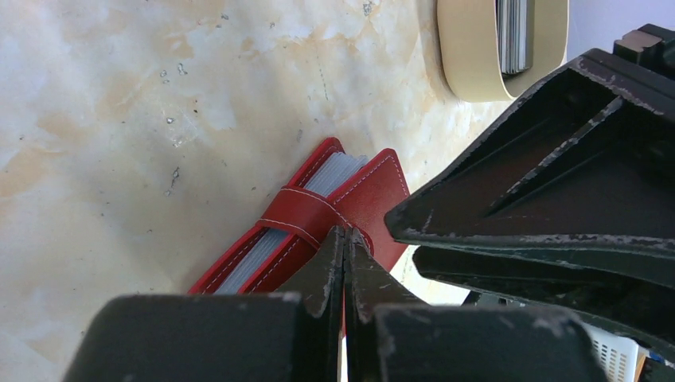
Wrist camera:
Estimate the camera's range to the oval beige tray at (x=477, y=76). Reply in plain English.
Answer:
235 mm or so.
Can you tell how far the thin black credit cards at (x=513, y=32) is from the camera? Reply in plain English.
Answer:
Around 291 mm.
The spot at (x=388, y=64) is less than 89 mm from camera, true? Write 1 for yes and 0 for no.
Answer:
0
Let me check the distance from the thin black credit cards at (x=513, y=32) to the oval beige tray at (x=477, y=76). Reply in plain English.
Answer:
Approximately 96 mm.
